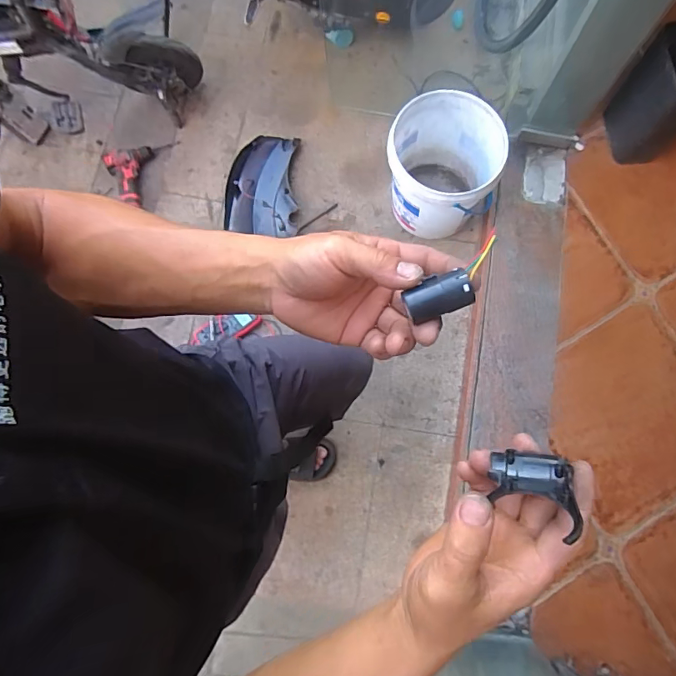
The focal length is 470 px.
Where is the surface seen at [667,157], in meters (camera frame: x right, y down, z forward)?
(0.987, -0.543, 1.281)

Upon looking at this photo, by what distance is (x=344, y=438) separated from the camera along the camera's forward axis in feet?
4.323

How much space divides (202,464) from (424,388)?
100.5 cm

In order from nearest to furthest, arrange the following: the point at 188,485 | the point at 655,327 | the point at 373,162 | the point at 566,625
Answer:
the point at 188,485 < the point at 566,625 < the point at 655,327 < the point at 373,162

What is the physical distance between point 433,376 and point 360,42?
1.108 metres

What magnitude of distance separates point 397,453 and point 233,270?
1.044 metres

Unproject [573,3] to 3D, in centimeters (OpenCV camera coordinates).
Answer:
(60.2, -85.5, 110.2)

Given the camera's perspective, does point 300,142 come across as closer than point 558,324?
No

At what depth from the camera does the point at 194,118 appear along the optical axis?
4.865ft

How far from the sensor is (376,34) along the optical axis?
1488mm

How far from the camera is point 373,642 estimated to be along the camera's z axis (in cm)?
30.6

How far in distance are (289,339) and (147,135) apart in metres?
1.111

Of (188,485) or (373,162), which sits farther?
(373,162)

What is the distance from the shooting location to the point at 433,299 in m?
0.294

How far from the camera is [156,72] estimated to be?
1300mm

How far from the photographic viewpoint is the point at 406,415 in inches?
51.75

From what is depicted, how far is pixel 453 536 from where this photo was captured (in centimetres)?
25.2

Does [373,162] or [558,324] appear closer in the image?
[558,324]

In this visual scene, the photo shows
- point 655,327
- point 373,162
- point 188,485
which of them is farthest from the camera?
point 373,162

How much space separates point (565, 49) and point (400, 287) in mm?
1284

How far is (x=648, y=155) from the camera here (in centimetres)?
126.0

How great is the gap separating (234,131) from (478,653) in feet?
5.127

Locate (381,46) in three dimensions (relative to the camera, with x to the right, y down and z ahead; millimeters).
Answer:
(145, -959, 1492)
